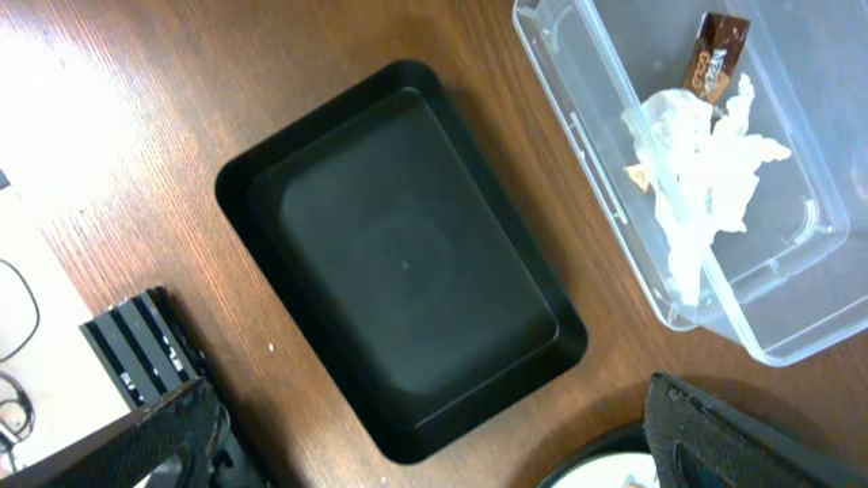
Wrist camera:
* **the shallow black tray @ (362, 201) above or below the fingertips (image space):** Above.
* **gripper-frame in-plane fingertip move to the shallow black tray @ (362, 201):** Left 60mm, down 55mm.
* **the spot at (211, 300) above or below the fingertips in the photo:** Above.
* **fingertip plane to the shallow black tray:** 272mm.
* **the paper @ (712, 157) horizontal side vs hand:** Right.
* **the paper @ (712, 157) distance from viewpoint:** 339mm.
